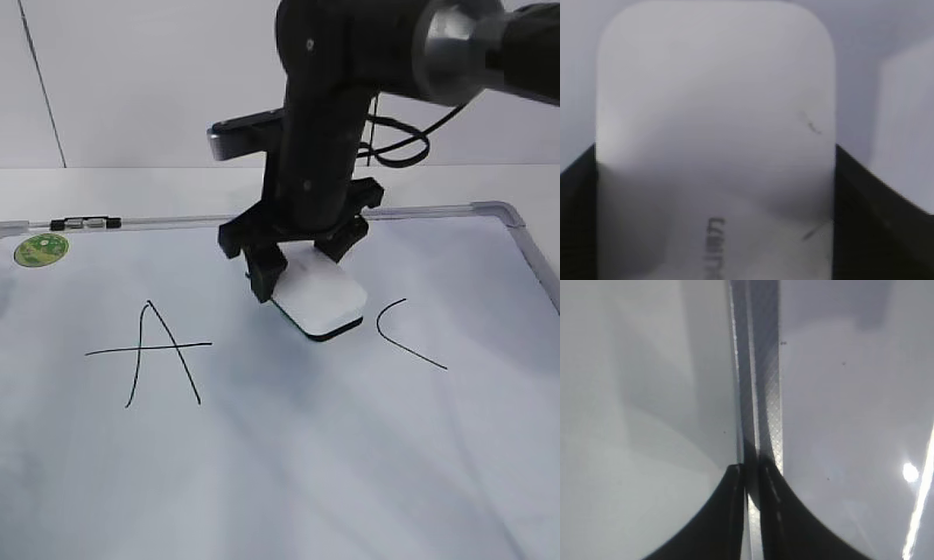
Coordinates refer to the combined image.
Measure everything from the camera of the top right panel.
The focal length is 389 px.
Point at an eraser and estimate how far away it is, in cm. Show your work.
Position in the image: (715, 146)
Opposite edges: (596, 144), (835, 144)
Size in the image = 835 - 596 = 239 px
True size ≈ 6.0 cm
Distance = focal length × true size / size in the image = 389 × 6.0 / 239 = 9.8 cm
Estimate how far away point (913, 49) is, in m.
0.17
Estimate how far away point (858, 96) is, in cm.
17.2
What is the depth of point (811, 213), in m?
0.10
